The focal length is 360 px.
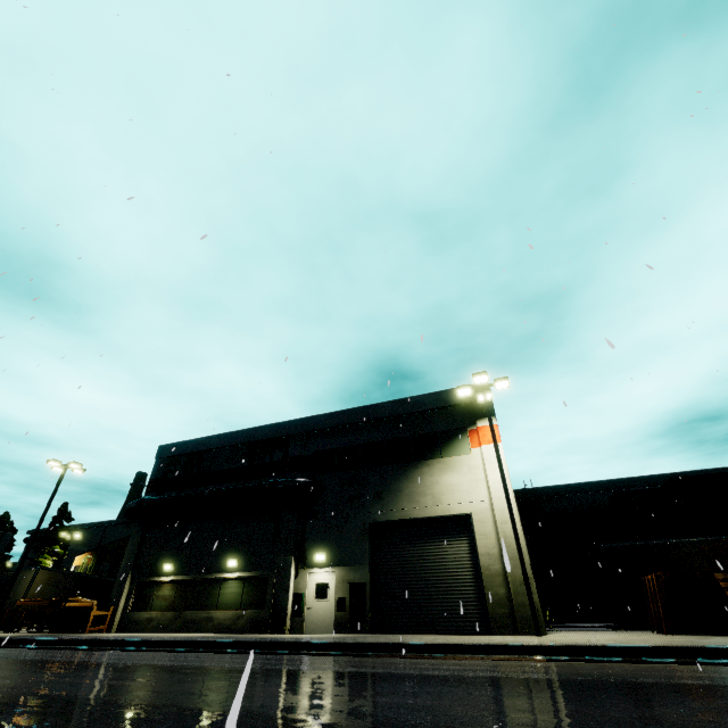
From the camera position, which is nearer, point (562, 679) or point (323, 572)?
point (562, 679)

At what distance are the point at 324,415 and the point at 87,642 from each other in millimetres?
13740

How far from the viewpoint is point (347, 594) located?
55.0 ft

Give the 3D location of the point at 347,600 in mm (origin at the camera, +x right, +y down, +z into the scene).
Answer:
(-753, 10770, 16609)

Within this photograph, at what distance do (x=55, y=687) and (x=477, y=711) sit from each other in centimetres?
641

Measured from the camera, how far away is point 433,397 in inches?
795

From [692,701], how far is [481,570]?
1196 centimetres

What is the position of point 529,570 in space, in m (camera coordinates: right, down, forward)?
(6.62, 8.26, 14.56)

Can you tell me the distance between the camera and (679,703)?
4258 millimetres

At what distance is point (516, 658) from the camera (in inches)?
332

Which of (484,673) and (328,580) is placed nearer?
(484,673)

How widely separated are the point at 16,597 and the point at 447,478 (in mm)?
32889

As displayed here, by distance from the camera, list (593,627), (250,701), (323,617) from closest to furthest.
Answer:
(250,701) < (323,617) < (593,627)

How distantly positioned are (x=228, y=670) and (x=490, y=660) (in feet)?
19.4

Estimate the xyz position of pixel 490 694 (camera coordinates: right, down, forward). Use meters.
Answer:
(1.69, 4.41, 4.86)

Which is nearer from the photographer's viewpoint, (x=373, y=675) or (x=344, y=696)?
(x=344, y=696)

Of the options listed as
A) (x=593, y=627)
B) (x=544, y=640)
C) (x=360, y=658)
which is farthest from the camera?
(x=593, y=627)

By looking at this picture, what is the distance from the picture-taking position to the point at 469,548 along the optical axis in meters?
16.2

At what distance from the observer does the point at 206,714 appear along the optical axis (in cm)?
398

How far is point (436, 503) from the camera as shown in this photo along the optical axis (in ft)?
57.2

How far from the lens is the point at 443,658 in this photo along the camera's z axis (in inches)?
351

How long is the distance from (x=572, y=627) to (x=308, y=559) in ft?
65.6

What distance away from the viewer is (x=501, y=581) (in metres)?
14.9
